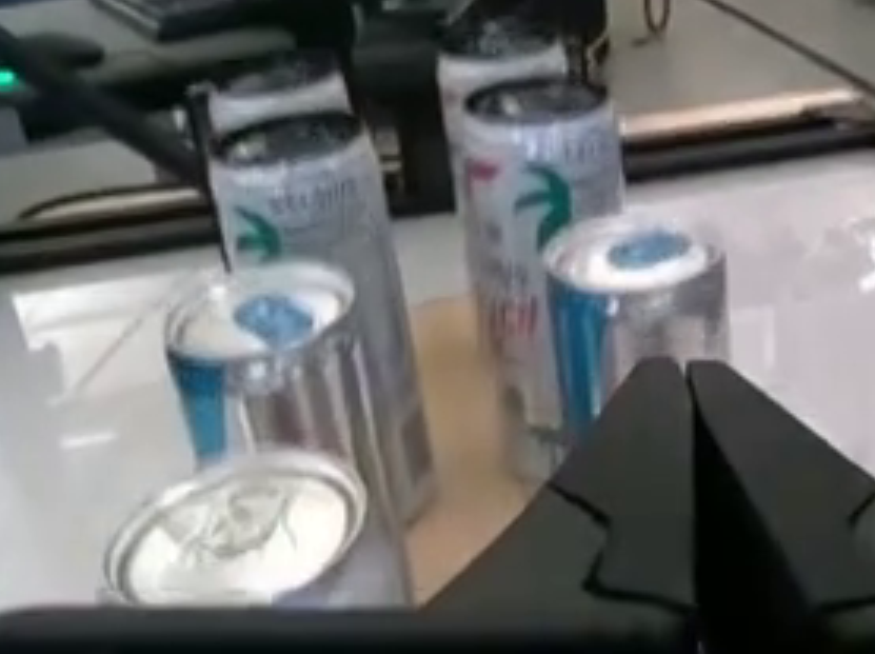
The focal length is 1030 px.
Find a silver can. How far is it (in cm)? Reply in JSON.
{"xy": [282, 83], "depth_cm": 42.5}
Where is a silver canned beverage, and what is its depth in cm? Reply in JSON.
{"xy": [633, 266], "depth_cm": 29.4}
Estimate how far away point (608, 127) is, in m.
0.368
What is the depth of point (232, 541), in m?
0.218
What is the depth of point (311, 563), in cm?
21.1
